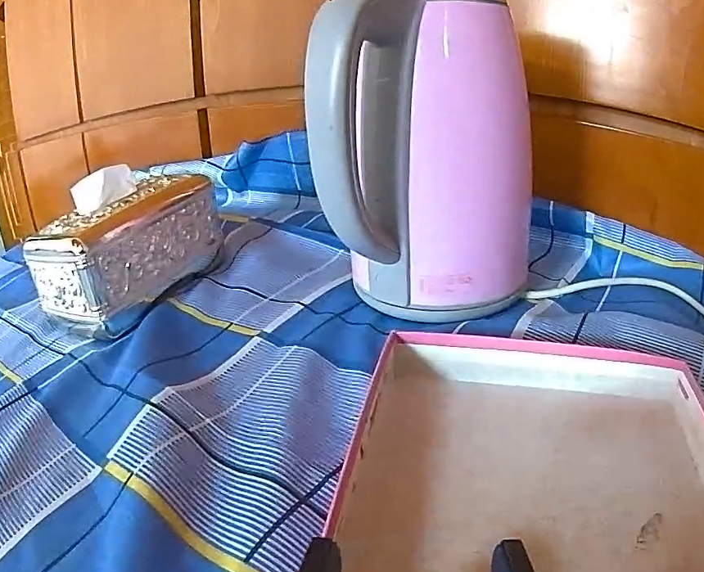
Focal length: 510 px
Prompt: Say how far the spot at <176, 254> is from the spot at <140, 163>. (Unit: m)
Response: 0.493 m

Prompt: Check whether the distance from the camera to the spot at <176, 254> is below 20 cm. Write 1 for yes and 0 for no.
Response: 0

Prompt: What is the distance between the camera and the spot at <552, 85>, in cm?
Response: 46.5 cm, roughly.

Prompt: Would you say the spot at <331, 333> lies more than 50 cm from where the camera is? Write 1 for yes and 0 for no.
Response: 0

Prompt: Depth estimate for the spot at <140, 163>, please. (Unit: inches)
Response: Looks like 33.4 in.

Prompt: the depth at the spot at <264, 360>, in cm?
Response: The depth is 34.6 cm.

